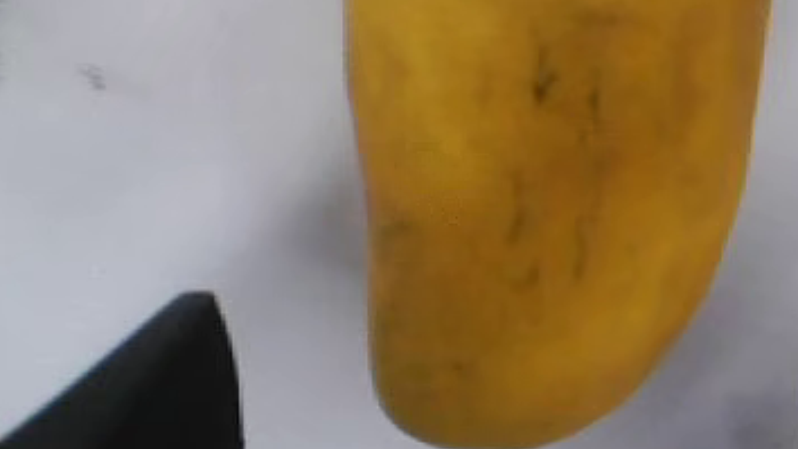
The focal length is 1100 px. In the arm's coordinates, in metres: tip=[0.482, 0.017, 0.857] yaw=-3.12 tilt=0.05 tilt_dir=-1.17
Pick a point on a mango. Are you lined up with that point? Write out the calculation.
Mango: pixel (560, 34)
Going straight down, the gripper lands at: (533, 245)
Gap right in the image ≈ 0.004 m
Gap up in the image ≈ 0.030 m
Image right, in the arm's axes = (cos(yaw), sin(yaw)) = (cos(-3.12), sin(-3.12)) = (-1.000, -0.022)
Image up, in the arm's axes = (-sin(yaw), cos(yaw)) = (0.022, -1.000)
Move = gap right × image right + gap up × image up = 0.004 × (-1.000, -0.022) + 0.030 × (0.022, -1.000) = (-0.003, -0.030) m
Goal = tip + move = (0.482, 0.017) + (-0.003, -0.030) = (0.479, -0.013) m
Distance to move = √((-0.003)² + (-0.030)²) = 0.030 m
Lined up (within 0.02 m)? 0.030 ≥ 0.02, so no
